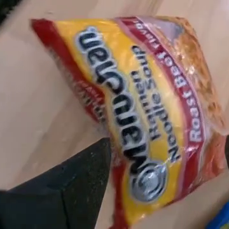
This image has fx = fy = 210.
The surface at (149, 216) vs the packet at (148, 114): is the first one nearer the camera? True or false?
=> False.
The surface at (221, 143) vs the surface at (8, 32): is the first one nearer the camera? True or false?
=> True.
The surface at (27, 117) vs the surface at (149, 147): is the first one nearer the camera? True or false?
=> False.
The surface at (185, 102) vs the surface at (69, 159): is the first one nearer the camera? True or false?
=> False.
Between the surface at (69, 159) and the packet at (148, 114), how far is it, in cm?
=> Taking depth into account, the packet at (148, 114) and the surface at (69, 159) are 4.5 centimeters apart.
